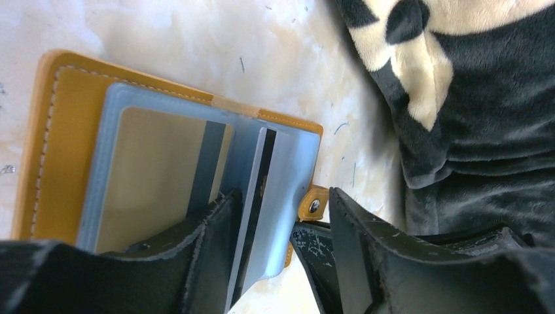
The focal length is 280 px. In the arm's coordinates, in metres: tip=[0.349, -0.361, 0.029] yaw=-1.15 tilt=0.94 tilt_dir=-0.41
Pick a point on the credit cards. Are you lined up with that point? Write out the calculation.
Credit cards: at (290, 176)
Where the gripper would land if it went straight down: (274, 190)
Gap right in the picture ≈ 0.016 m
Gap up in the picture ≈ 0.002 m
Picture right, in the arm's axes = (cos(yaw), sin(yaw)) = (cos(-1.15), sin(-1.15)) = (0.408, -0.913)
Picture up, in the arm's axes = (-sin(yaw), cos(yaw)) = (0.913, 0.408)
Move = gap right × picture right + gap up × picture up = 0.016 × (0.408, -0.913) + 0.002 × (0.913, 0.408) = (0.008, -0.014) m
Goal = tip + move = (0.349, -0.361) + (0.008, -0.014) = (0.357, -0.375) m
Length of the move = √(0.008² + (-0.014)²) = 0.016 m
Lined up (within 0.02 m)? 0.016 < 0.02, so yes
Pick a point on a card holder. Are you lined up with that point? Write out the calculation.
Card holder: at (66, 131)
Where the gripper would land if it went straight down: (274, 190)
Gap right in the picture ≈ -0.085 m
Gap up in the picture ≈ 0.046 m
Picture right, in the arm's axes = (cos(yaw), sin(yaw)) = (cos(-1.15), sin(-1.15)) = (0.408, -0.913)
Picture up, in the arm's axes = (-sin(yaw), cos(yaw)) = (0.913, 0.408)
Move = gap right × picture right + gap up × picture up = -0.085 × (0.408, -0.913) + 0.046 × (0.913, 0.408) = (0.007, 0.096) m
Goal = tip + move = (0.349, -0.361) + (0.007, 0.096) = (0.356, -0.265) m
Length of the move = √(0.007² + 0.096²) = 0.096 m
Lined up (within 0.02 m)? 0.096 ≥ 0.02, so no
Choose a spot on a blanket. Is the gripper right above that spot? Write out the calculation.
Blanket: at (472, 118)
Where the gripper would land if it went straight down: (274, 190)
Gap right in the picture ≈ 0.130 m
Gap up in the picture ≈ 0.032 m
Picture right, in the arm's axes = (cos(yaw), sin(yaw)) = (cos(-1.15), sin(-1.15)) = (0.408, -0.913)
Picture up, in the arm's axes = (-sin(yaw), cos(yaw)) = (0.913, 0.408)
Move = gap right × picture right + gap up × picture up = 0.130 × (0.408, -0.913) + 0.032 × (0.913, 0.408) = (0.082, -0.106) m
Goal = tip + move = (0.349, -0.361) + (0.082, -0.106) = (0.431, -0.467) m
Length of the move = √(0.082² + (-0.106)²) = 0.134 m
Lined up (within 0.02 m)? 0.134 ≥ 0.02, so no
